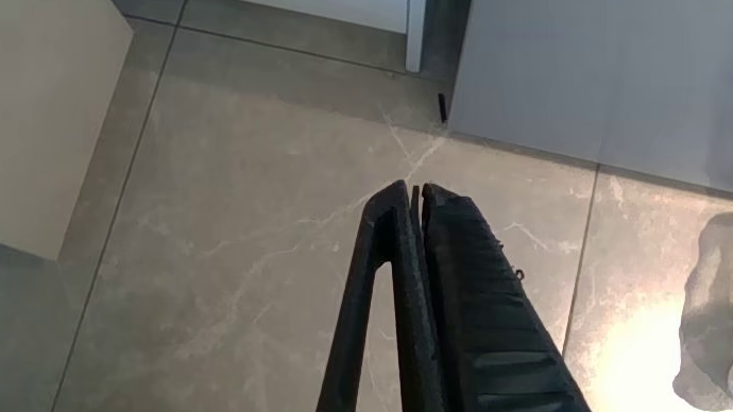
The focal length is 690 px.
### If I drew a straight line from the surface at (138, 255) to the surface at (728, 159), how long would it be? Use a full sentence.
The 3D distance between the surface at (138, 255) and the surface at (728, 159) comes to 69.3 cm.

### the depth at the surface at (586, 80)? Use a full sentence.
The range from the camera to the surface at (586, 80) is 65.1 cm.

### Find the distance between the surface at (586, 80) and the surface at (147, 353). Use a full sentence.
The segment joining the surface at (586, 80) and the surface at (147, 353) has a length of 59.0 cm.

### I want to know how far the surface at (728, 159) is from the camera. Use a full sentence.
From the viewpoint of this photo, the surface at (728, 159) is 73.3 cm away.

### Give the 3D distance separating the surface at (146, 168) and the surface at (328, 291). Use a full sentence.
The distance from the surface at (146, 168) to the surface at (328, 291) is 28.3 cm.

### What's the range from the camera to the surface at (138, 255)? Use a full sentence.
The surface at (138, 255) appears at a camera distance of 85.1 cm.

